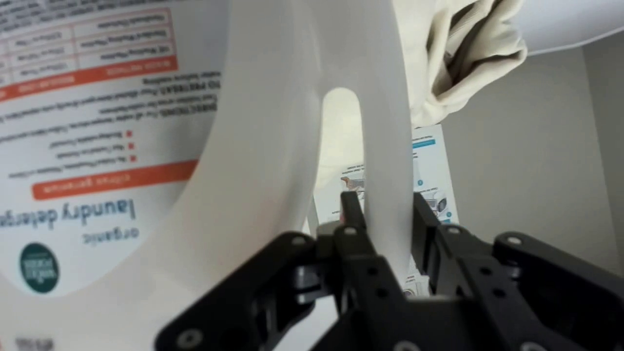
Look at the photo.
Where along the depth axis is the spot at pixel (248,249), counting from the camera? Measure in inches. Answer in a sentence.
The camera is 5.7 inches from the spot at pixel (248,249).
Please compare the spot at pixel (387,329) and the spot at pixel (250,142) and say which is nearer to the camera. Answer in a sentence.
The spot at pixel (387,329) is the nearer one.
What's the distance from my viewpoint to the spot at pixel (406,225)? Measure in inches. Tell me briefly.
Roughly 6.0 inches from the viewpoint.
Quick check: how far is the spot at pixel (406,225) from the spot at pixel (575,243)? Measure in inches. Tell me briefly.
Just about 49.8 inches.
